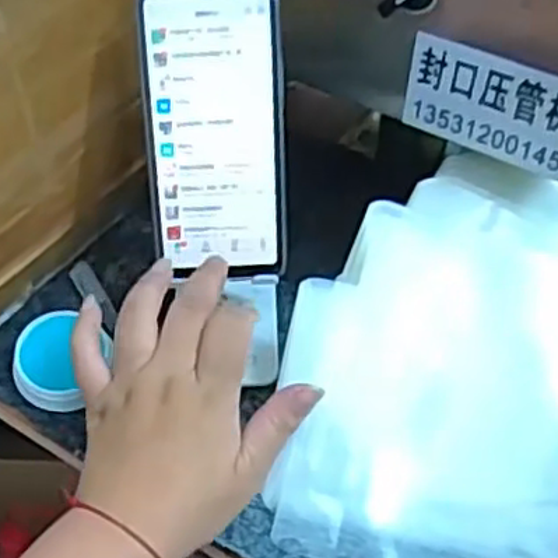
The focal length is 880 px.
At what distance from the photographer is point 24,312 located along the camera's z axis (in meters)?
0.566

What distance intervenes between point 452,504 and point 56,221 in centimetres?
29.6

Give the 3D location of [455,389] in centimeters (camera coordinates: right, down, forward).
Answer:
(9.7, 6.3, 49.4)

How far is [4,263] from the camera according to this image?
537mm

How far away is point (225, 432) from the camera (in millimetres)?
439

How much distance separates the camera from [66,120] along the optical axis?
0.515m

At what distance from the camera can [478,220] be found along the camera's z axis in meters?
0.534

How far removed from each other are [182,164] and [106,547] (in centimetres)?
22.0

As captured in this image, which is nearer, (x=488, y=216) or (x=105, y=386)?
(x=105, y=386)

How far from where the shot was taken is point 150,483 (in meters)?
0.427

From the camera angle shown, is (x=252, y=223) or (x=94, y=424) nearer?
(x=94, y=424)

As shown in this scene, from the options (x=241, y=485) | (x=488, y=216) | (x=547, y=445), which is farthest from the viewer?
(x=488, y=216)

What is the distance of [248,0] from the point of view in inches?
18.95

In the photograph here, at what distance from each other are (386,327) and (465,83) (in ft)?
0.466

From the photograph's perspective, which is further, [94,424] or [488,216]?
[488,216]

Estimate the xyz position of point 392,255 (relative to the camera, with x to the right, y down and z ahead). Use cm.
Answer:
(6.4, -1.2, 51.7)

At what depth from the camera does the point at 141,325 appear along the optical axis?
457mm

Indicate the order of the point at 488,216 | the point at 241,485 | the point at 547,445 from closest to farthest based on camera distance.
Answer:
the point at 241,485 → the point at 547,445 → the point at 488,216

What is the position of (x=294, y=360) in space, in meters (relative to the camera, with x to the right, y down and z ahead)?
(0.008, 0.047, 0.494)

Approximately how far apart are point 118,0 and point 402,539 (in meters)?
0.338

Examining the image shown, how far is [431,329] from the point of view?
1.643 ft

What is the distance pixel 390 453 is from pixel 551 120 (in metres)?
0.199

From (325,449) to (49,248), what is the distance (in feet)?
0.738
